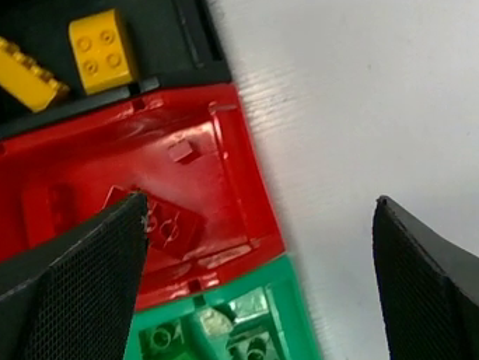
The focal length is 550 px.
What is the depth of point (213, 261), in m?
0.348
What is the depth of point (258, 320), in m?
0.384
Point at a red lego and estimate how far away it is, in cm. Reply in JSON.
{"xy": [174, 144], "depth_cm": 39.3}
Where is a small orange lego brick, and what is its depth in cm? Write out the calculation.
Location: (100, 39)
Edges: (76, 59), (127, 44)
Apparent size = √((127 − 76)² + (59 − 44)²) = 53 px
True size ≈ 3.5 cm
Distance from the camera = focal length × true size ÷ apparent size = 550 × 3.5 ÷ 53 = 36.3 cm
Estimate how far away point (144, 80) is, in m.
0.328
